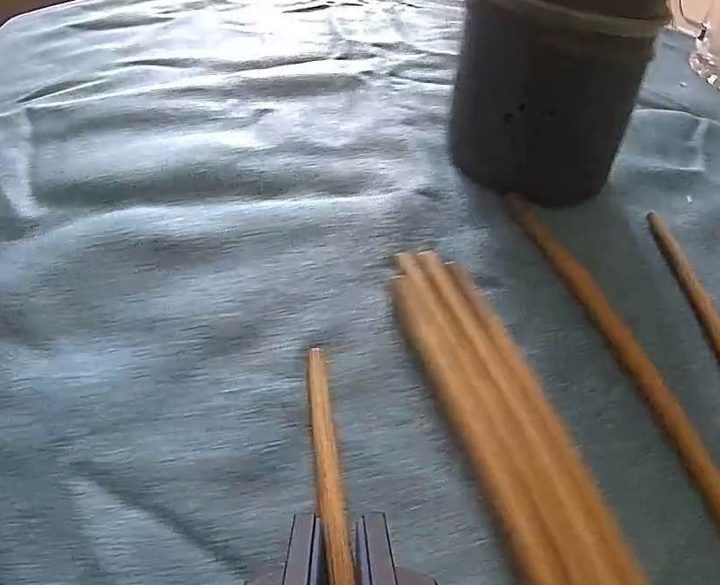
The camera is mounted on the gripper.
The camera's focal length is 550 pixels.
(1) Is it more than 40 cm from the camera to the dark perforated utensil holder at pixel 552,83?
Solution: Nope.
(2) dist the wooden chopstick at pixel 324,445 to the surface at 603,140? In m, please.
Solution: Best guess: 0.157 m.
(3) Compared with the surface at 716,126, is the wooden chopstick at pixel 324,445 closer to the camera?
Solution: Yep.
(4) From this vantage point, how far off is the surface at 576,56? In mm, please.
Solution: The depth is 165 mm.
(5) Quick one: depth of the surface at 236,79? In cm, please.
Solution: The depth is 27.0 cm.
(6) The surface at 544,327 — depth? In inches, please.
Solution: 6.8 in from the camera.
